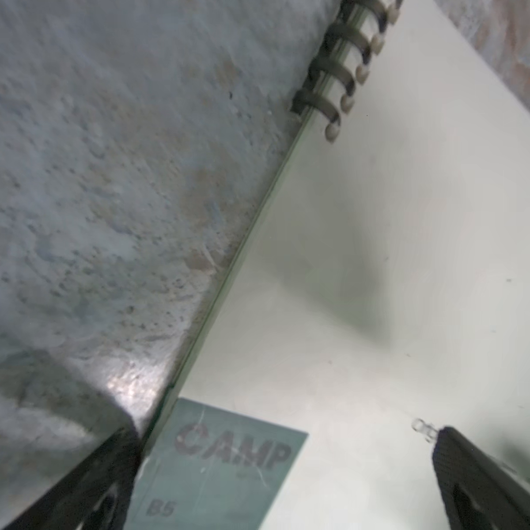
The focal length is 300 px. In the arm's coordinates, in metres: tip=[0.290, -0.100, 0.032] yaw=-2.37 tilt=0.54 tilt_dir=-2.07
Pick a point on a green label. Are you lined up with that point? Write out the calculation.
Green label: pixel (225, 462)
Where the gripper would land: (262, 401)
Error right in the picture ≈ -0.015 m
Error up in the picture ≈ -0.020 m
Picture right, in the arm's axes = (cos(yaw), sin(yaw)) = (cos(-2.37), sin(-2.37)) = (-0.717, -0.697)
Picture up, in the arm's axes = (-sin(yaw), cos(yaw)) = (0.697, -0.717)
Move = error right × picture right + error up × picture up = -0.015 × (-0.717, -0.697) + (-0.020) × (0.697, -0.717) = (-0.003, 0.025) m
New position = tip + move = (0.290, -0.100) + (-0.003, 0.025) = (0.287, -0.075) m
Distance to move = √((-0.003)² + 0.025²) = 0.025 m
Lined up (within 0.02 m)? 0.025 ≥ 0.02, so no
